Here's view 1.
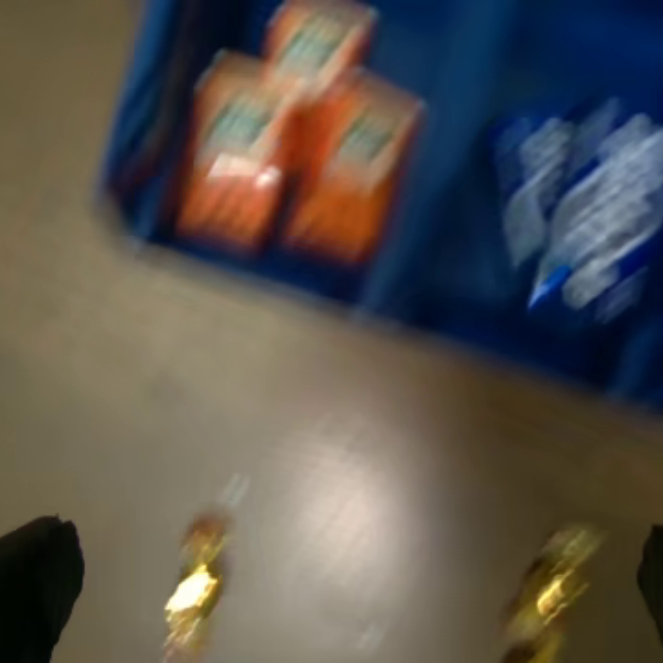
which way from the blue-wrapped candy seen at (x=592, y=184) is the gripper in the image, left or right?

left

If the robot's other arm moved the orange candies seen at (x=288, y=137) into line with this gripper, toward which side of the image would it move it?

right

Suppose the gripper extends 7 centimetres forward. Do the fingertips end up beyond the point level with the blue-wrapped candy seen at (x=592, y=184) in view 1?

no

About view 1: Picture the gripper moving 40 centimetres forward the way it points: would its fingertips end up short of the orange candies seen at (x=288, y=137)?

no

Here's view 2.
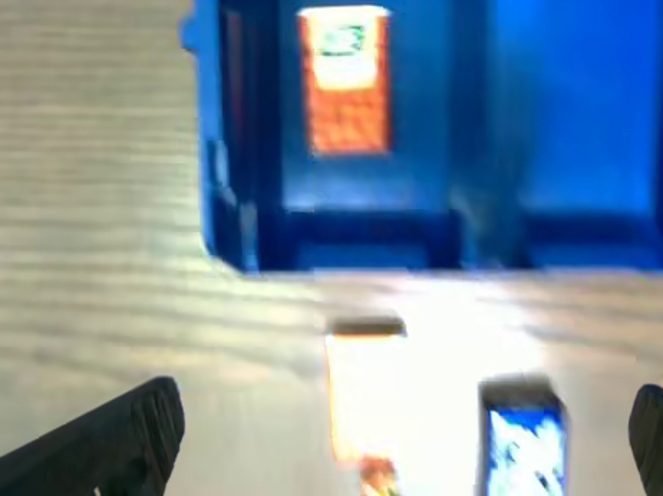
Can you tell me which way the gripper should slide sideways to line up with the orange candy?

left

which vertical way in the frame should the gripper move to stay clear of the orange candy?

down

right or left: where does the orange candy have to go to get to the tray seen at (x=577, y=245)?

right

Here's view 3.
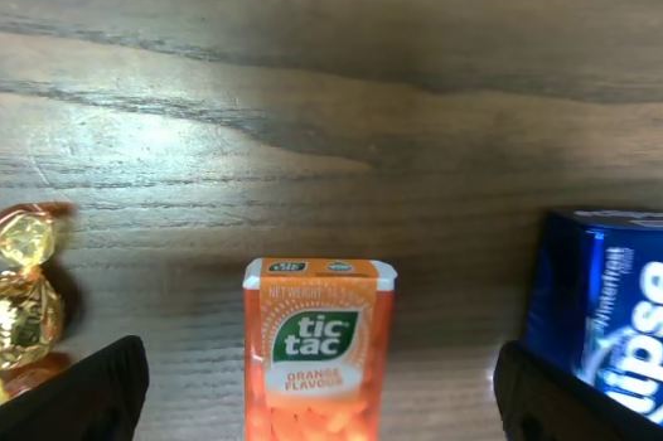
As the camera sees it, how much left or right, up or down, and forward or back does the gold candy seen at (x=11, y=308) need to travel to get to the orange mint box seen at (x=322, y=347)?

right: 7.8 centimetres, down: 0.9 centimetres, back: 0.1 centimetres

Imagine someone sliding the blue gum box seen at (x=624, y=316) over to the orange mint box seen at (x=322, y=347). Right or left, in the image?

left

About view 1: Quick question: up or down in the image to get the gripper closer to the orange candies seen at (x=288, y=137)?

up

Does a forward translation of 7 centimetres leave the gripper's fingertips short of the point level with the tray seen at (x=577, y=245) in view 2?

yes

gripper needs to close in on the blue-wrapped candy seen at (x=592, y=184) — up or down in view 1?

up

